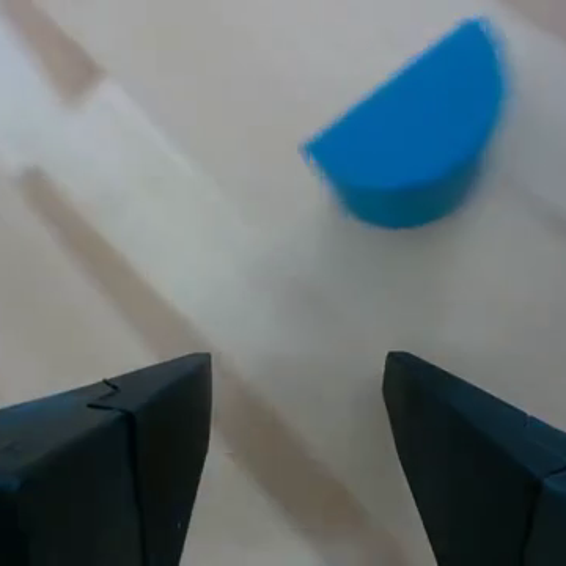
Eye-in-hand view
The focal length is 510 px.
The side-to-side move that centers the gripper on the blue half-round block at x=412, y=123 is 1.8 cm to the right.
